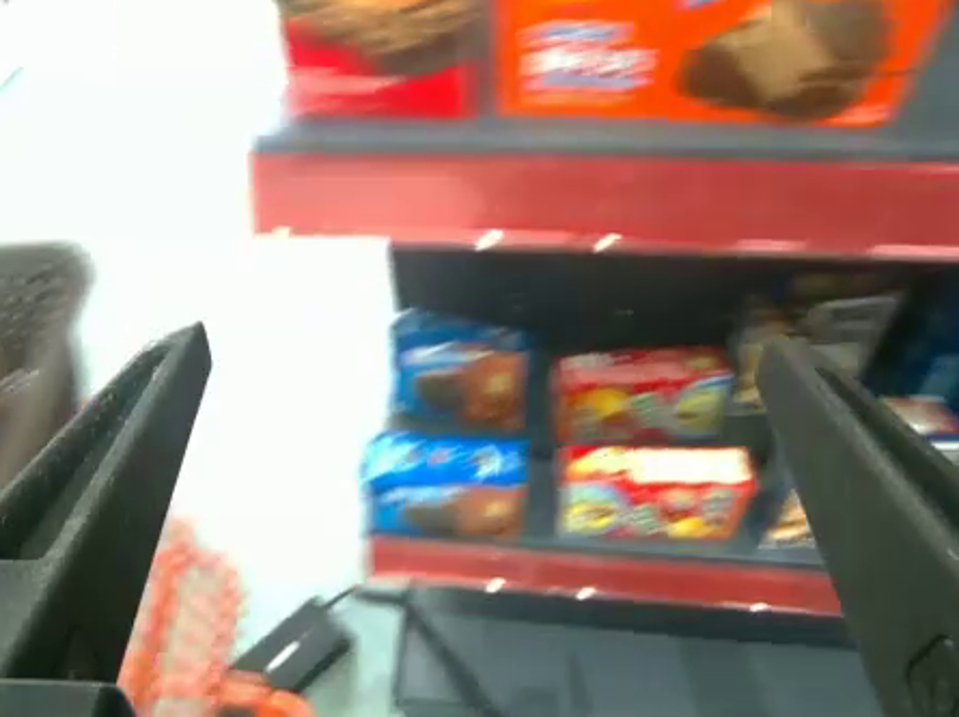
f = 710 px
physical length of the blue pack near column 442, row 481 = 0.124m
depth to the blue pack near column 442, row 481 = 0.528m
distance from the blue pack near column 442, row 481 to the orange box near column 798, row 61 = 0.356m
